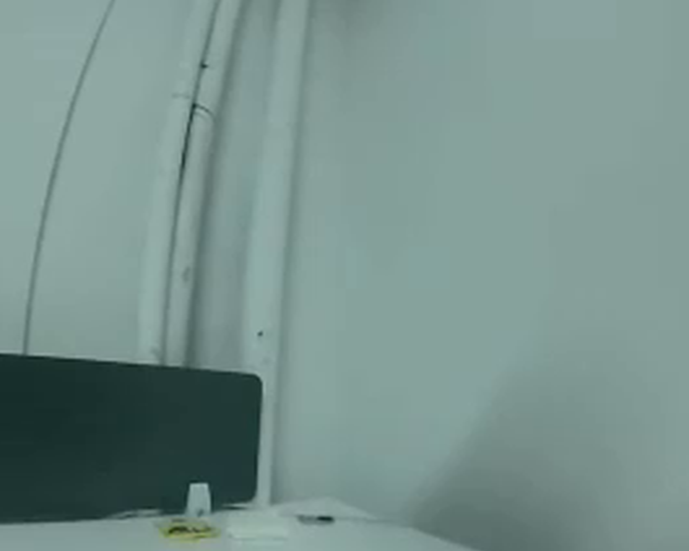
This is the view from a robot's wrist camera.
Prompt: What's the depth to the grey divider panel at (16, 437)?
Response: 42.0 centimetres

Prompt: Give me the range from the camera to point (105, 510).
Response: 46.4 centimetres

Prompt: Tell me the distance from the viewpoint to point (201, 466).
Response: 57.1 centimetres

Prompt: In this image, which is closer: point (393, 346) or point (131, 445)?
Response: point (131, 445)

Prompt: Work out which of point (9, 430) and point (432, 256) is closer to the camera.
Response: point (9, 430)

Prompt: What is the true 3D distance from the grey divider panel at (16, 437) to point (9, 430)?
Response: 1.6 centimetres

